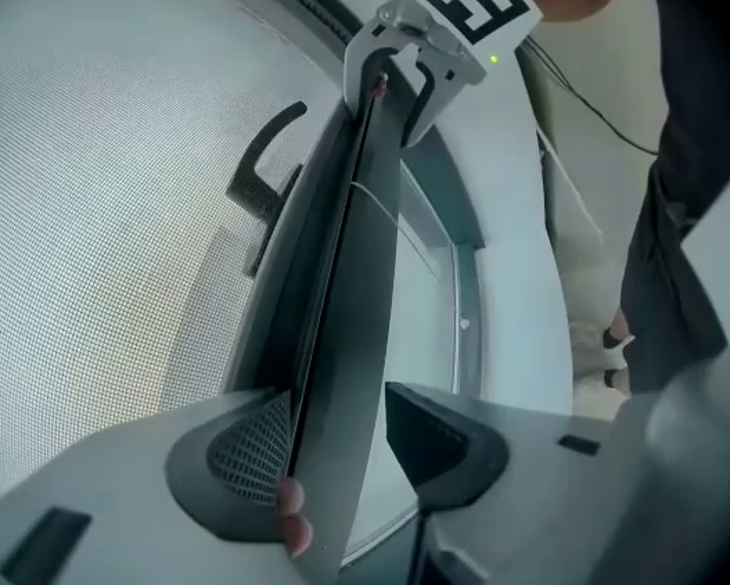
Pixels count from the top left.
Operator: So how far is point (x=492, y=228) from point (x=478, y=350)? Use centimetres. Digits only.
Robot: 44.1
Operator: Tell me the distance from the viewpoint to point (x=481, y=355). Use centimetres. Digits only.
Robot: 65.5
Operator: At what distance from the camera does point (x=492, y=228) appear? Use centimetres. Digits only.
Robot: 71.4
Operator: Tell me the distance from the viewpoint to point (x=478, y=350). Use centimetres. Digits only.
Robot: 66.3
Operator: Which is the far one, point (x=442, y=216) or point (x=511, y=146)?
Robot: point (x=442, y=216)
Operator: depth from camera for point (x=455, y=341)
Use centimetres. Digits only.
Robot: 71.3
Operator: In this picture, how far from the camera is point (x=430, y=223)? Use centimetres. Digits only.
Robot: 71.4
